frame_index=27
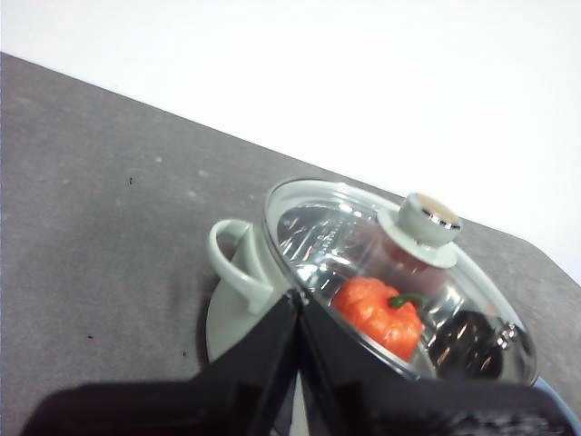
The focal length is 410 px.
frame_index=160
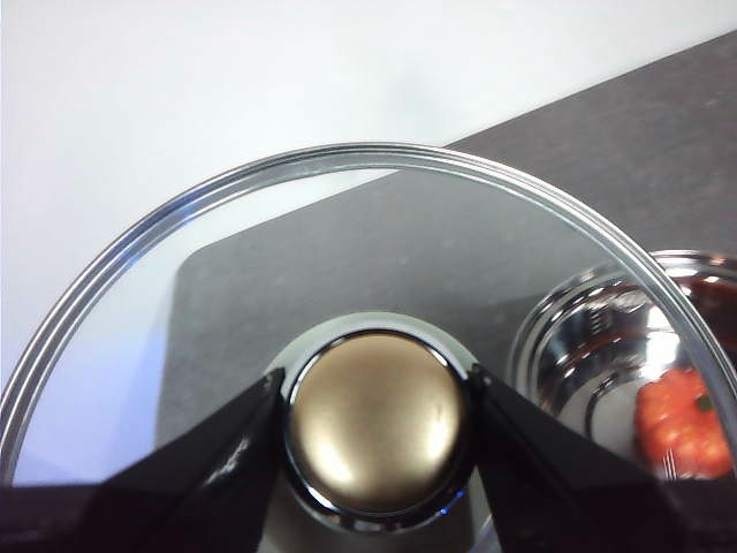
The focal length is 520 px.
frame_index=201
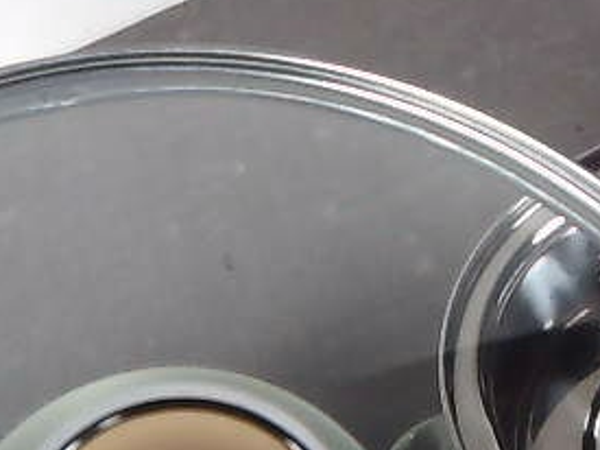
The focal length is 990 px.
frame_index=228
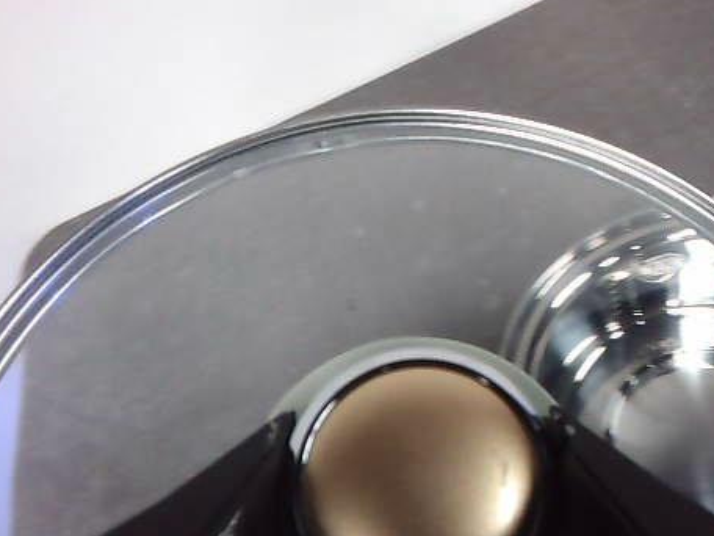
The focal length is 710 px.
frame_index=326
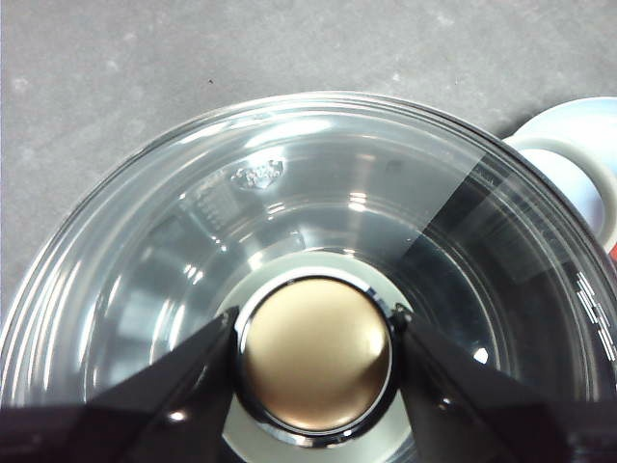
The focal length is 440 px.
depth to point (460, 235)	19.7 cm
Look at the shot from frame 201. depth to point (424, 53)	73.8 cm
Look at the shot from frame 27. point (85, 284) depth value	35.1 cm
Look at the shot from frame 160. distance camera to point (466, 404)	10.8 cm
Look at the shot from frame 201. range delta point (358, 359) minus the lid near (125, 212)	-14.2 cm
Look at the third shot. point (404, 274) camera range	61.5 cm
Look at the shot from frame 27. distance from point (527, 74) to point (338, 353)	97.9 cm
